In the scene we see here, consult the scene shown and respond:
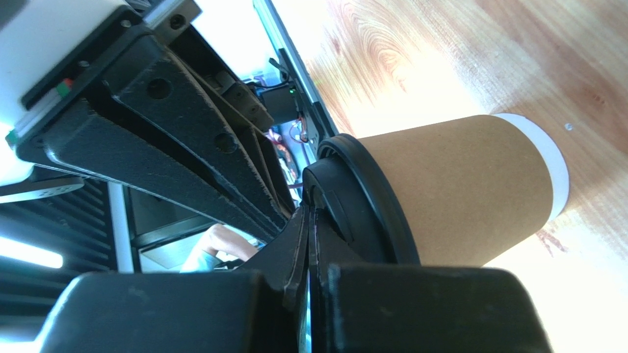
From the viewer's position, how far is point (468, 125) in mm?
141

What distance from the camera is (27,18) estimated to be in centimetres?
9.1

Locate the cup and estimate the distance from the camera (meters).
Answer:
[464,191], 0.120 meters

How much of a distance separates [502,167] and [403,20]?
0.134m

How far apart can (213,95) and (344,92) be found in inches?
9.57

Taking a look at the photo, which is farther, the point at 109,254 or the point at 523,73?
the point at 109,254

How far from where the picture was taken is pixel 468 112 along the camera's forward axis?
0.182m

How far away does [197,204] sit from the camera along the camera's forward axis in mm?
135

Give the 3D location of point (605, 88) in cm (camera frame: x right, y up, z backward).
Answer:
(10.7, 3.1, -11.3)

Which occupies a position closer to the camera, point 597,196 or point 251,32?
point 597,196

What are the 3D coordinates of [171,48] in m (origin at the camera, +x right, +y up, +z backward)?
(-0.059, 0.054, -0.134)

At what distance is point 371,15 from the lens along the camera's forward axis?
250 mm

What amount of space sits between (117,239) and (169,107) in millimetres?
4830

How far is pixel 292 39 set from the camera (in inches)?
19.69

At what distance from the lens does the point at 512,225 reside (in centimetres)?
12.8

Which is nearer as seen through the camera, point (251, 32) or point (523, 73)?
point (523, 73)

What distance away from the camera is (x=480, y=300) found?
0.104 ft

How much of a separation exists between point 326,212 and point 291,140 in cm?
67.5
